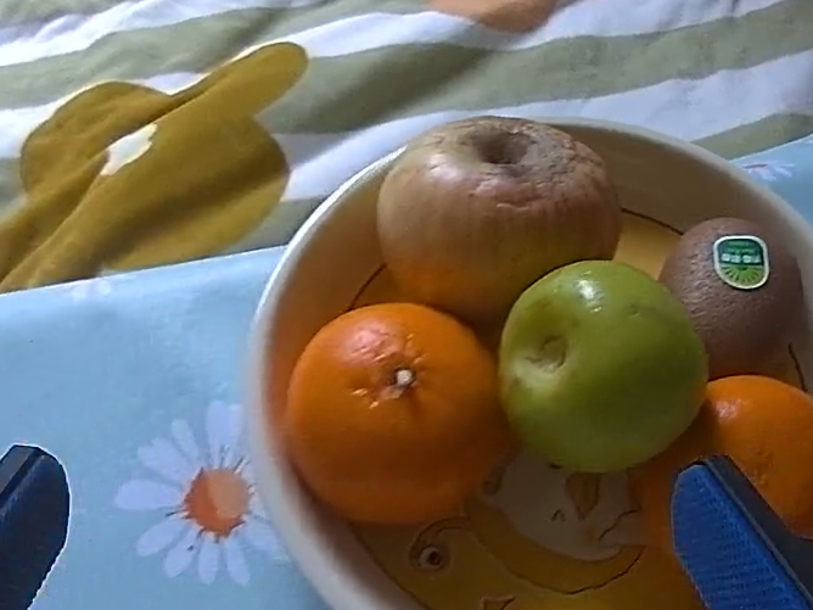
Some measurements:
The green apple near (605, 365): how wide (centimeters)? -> 5.0 cm
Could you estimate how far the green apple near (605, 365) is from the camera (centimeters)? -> 16.4 cm
